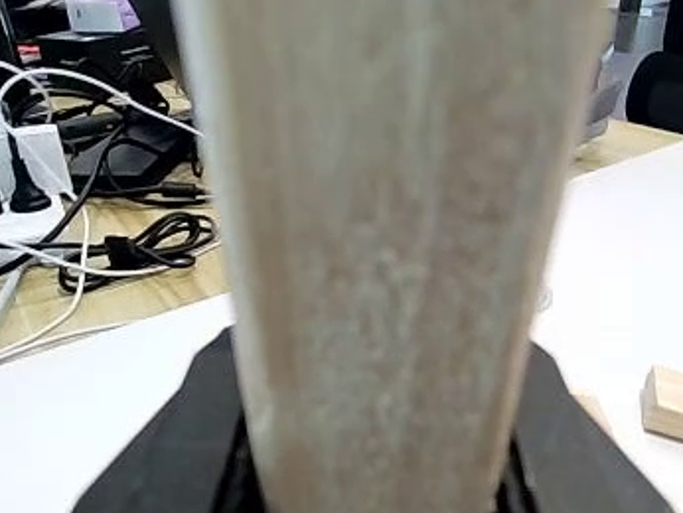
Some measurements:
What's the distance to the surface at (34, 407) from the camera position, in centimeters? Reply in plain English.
From where the picture was taken, the surface at (34, 407) is about 33.1cm away.
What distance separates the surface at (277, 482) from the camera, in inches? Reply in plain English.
Relative to the camera, the surface at (277, 482) sits at a depth of 2.3in.
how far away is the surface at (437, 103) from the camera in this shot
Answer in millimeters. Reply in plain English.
Relative to the camera, the surface at (437, 103) sits at a depth of 44mm.
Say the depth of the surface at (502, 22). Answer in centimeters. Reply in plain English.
In camera coordinates, the surface at (502, 22) has a depth of 4.1cm.
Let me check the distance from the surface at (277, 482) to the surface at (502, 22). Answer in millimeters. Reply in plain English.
Going straight from the surface at (277, 482) to the surface at (502, 22) covers 46mm.
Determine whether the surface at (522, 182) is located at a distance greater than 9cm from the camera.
No.
